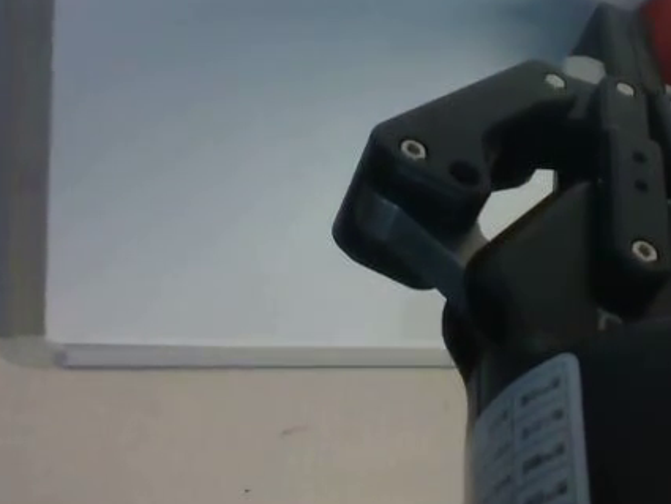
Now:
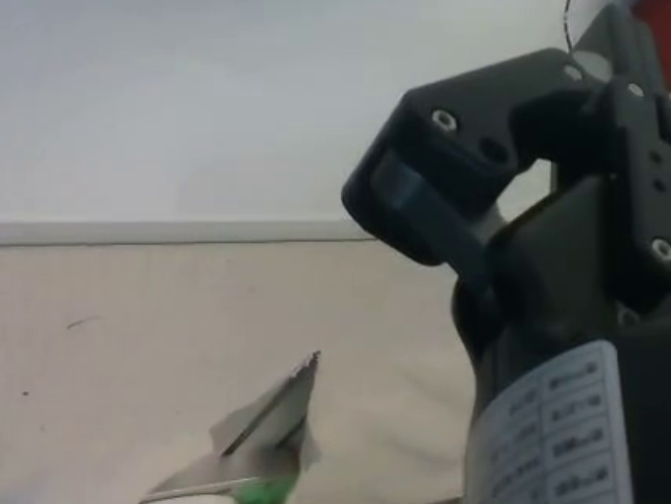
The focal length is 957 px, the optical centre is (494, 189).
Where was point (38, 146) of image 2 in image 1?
[250, 285]
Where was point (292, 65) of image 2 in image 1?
hidden
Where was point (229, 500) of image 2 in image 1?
out of view
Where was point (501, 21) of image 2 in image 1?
out of view
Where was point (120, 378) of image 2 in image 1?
[330, 481]
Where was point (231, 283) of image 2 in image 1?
[424, 402]
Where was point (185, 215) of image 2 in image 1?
[378, 342]
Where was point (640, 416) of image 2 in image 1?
on the gripper
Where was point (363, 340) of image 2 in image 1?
hidden
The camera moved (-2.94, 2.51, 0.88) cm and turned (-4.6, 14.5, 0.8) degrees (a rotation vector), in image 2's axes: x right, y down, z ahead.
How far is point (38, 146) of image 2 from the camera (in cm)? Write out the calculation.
In image 1: (250, 285)
Lens distortion: small
Without the rotation = (250, 285) rotated by (4.6, -14.5, -0.8) degrees = (-29, 219)
Disparity in y = 219 − 146 = 73 px
Pixels from centre = 219 − 189 = 30 px
Depth = (focal length × move down − pixels from centre × move ahead) ÷ disparity = (957 × 2.51 − 30 × 0.88) ÷ 73 = (2402.07 − 26.4) ÷ 73 = 2375.67 ÷ 73 = 32.5 cm
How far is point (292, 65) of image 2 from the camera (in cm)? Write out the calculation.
In image 1: hidden, so can't triangulate
Depth ≈ 33.4 cm
